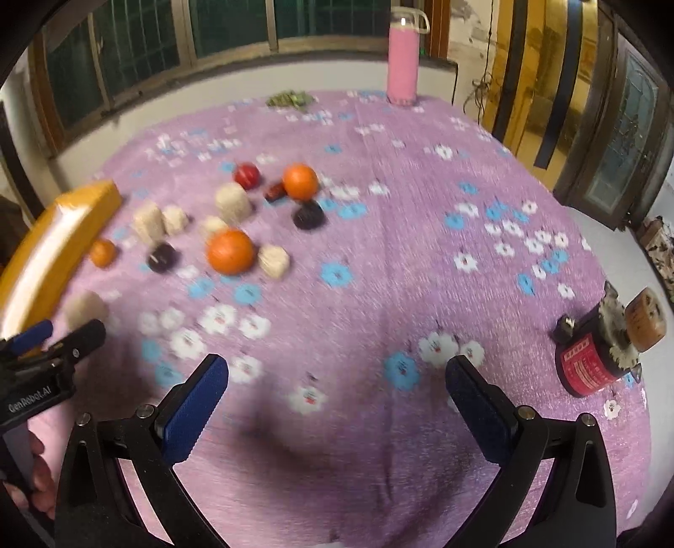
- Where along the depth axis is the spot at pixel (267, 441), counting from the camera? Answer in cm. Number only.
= 11.7
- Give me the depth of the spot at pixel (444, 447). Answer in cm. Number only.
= 11.0
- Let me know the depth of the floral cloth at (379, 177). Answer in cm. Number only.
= 26.3
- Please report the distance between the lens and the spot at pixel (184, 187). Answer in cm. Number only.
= 27.2
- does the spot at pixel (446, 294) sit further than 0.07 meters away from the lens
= Yes
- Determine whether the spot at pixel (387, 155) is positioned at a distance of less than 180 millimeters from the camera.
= No
